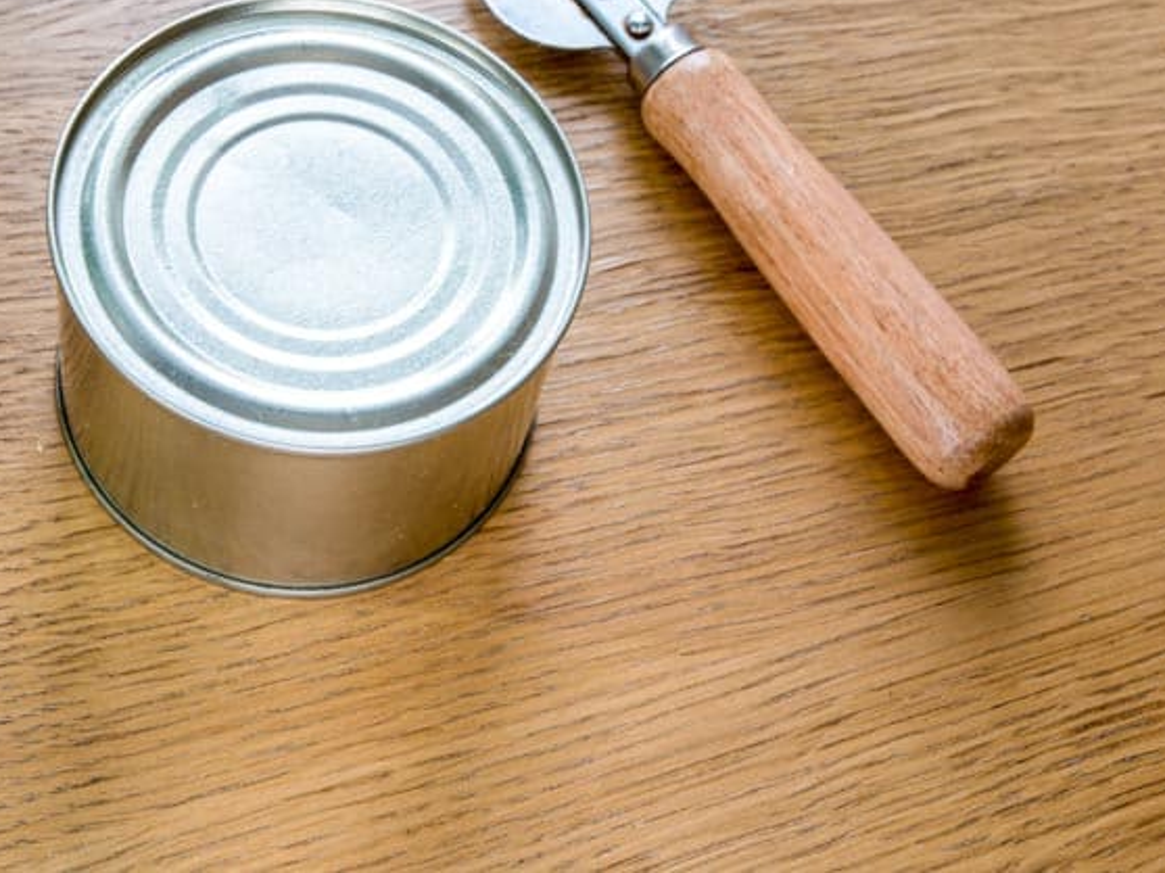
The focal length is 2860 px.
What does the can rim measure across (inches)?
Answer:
About 3.9 in across.
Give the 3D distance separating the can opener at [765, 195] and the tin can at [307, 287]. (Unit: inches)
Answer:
About 4.1 in apart.
